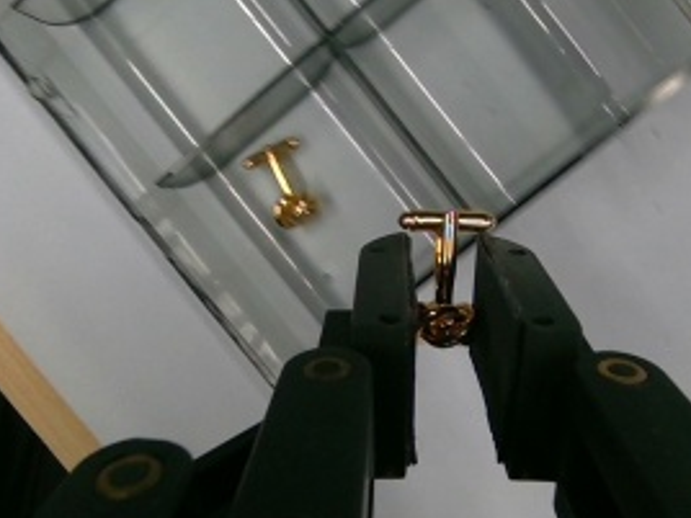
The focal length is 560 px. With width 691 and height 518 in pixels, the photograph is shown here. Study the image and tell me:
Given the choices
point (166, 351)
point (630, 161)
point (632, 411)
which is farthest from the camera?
point (166, 351)

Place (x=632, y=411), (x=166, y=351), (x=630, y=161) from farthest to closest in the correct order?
(x=166, y=351), (x=630, y=161), (x=632, y=411)

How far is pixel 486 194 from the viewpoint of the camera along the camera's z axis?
163 millimetres

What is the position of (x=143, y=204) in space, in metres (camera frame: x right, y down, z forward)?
(-0.062, -0.017, 0.178)

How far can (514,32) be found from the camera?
15.7 cm

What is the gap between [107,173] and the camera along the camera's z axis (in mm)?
178

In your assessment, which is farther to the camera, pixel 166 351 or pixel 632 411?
pixel 166 351

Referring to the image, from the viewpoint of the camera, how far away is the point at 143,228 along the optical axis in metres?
0.179

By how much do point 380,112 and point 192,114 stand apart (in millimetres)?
56

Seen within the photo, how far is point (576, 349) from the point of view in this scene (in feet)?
0.235

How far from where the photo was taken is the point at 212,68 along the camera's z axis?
0.170 m

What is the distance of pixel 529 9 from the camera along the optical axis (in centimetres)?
15.6

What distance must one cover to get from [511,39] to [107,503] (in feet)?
0.497

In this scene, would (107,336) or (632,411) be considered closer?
(632,411)

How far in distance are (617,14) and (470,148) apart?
2.19 inches

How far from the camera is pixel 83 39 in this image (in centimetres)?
17.4

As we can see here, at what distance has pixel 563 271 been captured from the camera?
0.535 feet

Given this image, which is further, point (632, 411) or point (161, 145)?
point (161, 145)

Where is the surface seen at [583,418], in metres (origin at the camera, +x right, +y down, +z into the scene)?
(0.029, 0.020, 0.066)

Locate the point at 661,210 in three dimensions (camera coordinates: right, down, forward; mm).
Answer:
(93, -14, 157)

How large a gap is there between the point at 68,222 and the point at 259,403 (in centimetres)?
8.2

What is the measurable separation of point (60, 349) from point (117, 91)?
3.31 inches
